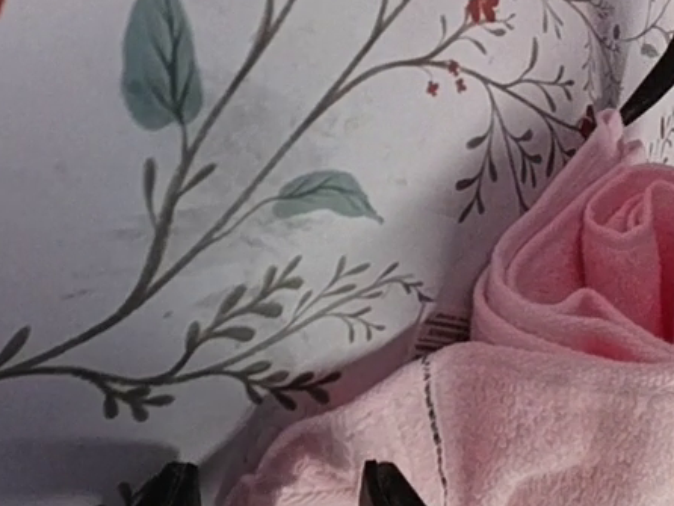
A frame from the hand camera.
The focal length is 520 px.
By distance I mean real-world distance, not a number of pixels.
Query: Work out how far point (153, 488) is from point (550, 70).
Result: 153 mm
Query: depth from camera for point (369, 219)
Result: 110 mm
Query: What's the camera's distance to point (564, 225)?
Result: 137 mm
